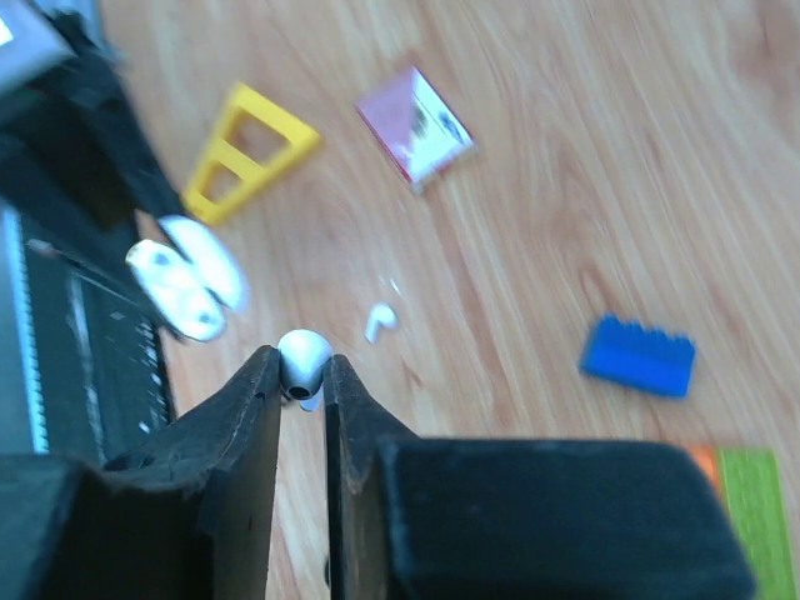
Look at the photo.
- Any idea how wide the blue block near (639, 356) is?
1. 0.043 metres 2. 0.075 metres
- 1
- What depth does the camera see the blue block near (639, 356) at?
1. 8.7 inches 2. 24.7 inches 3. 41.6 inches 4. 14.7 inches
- 4
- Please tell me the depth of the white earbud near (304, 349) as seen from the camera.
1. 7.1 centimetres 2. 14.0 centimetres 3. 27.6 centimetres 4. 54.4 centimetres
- 2
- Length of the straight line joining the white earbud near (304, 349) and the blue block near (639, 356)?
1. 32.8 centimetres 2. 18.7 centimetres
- 1
